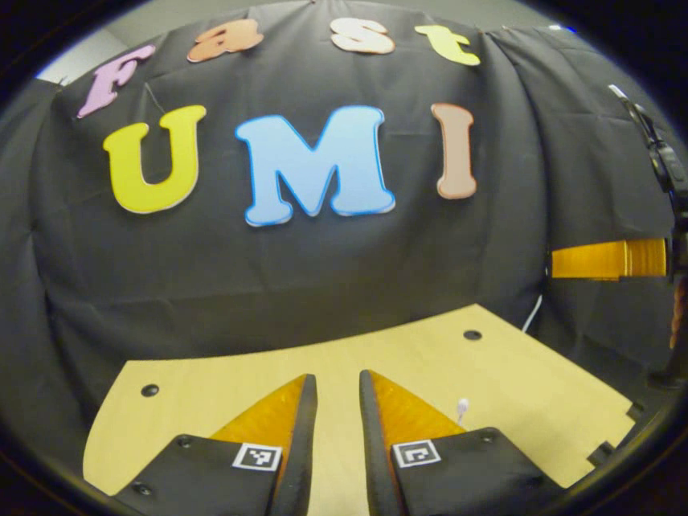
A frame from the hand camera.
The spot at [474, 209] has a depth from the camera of 27.8 in.
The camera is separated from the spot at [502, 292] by 32.4 in.
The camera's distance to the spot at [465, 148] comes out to 25.1 in.
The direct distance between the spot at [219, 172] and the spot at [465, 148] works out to 26.5 in.
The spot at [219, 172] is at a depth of 20.3 in.
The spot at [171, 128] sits 17.7 in from the camera.
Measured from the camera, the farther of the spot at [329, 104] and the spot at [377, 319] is the spot at [377, 319].
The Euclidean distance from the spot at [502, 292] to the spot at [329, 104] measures 35.3 in.
